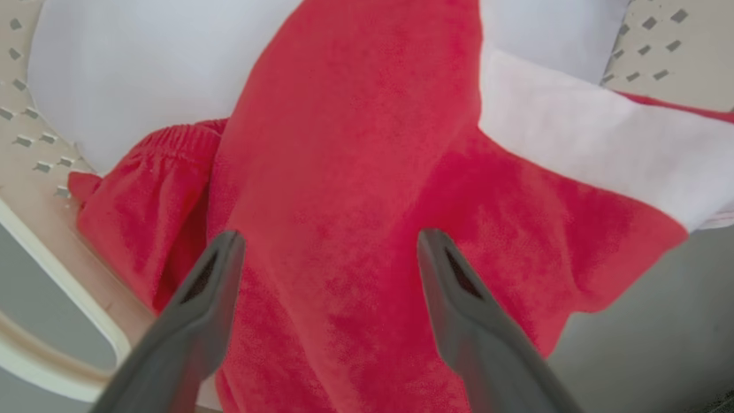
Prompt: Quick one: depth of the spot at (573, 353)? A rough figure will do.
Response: The z-distance from the camera to the spot at (573, 353) is 36 cm.

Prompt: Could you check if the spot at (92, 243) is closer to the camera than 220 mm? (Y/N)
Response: Y

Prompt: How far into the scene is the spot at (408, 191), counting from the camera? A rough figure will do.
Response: In camera coordinates, the spot at (408, 191) has a depth of 13 cm.

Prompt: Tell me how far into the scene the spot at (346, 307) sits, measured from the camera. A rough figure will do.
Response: The camera sees the spot at (346, 307) at a depth of 13 cm.

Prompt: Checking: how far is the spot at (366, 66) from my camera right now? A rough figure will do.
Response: Seen from the camera, the spot at (366, 66) lies at a depth of 13 cm.

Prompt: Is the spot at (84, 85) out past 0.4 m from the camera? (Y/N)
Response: N

